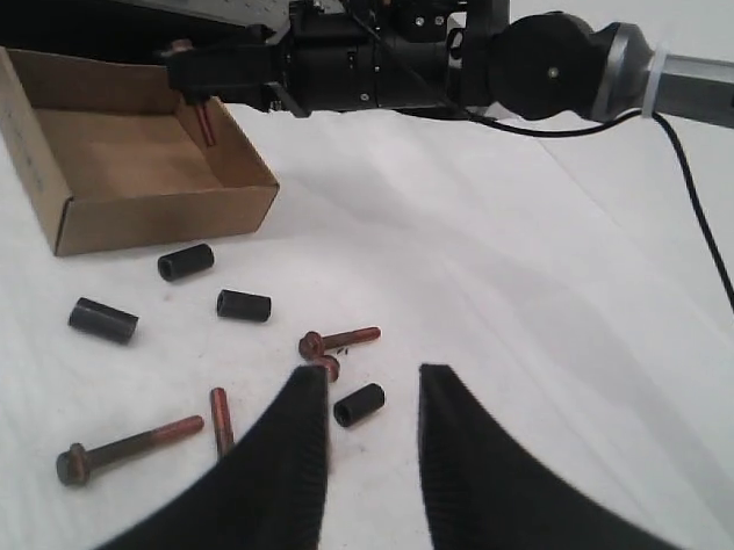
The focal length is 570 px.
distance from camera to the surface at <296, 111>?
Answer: ~0.379 meters
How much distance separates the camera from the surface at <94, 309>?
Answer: ~0.327 meters
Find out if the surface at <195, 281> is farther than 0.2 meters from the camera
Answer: Yes
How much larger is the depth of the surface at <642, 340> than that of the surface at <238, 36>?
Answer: ~0.280 meters
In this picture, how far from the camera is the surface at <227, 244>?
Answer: ~0.432 meters
